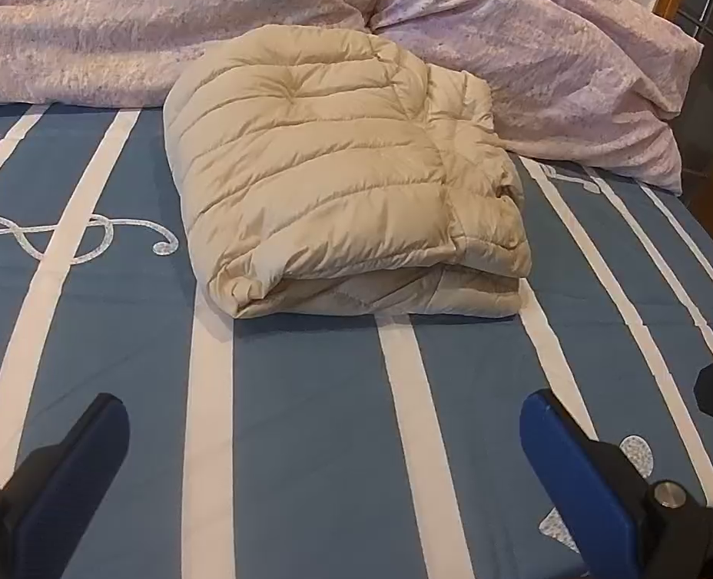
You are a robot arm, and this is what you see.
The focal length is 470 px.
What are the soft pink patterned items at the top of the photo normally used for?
Resting your head on
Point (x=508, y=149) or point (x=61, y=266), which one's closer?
Point (x=61, y=266)
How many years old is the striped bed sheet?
The photo can't show how old the sheet is.
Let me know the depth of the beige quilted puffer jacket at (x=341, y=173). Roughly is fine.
About 0.31 metres
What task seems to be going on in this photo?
A gripper seems to be folding or handling a puffy quilted item on a bed.
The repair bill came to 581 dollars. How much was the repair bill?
581 dollars
